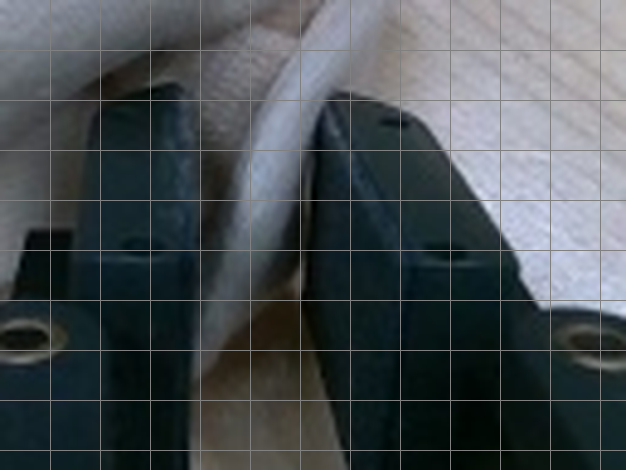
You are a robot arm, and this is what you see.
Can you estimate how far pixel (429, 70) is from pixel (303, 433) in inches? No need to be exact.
roughly 2 inches
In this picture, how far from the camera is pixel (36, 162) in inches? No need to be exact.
roughly 4 inches
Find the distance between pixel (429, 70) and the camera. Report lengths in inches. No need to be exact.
roughly 5 inches
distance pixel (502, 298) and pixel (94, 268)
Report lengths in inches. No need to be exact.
roughly 1 inch
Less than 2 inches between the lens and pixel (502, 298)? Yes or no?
no
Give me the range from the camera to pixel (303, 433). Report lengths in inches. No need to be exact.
roughly 4 inches
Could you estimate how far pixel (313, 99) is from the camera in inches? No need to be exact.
roughly 4 inches
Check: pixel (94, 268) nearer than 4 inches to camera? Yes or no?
yes
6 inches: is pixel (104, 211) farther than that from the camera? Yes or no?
no
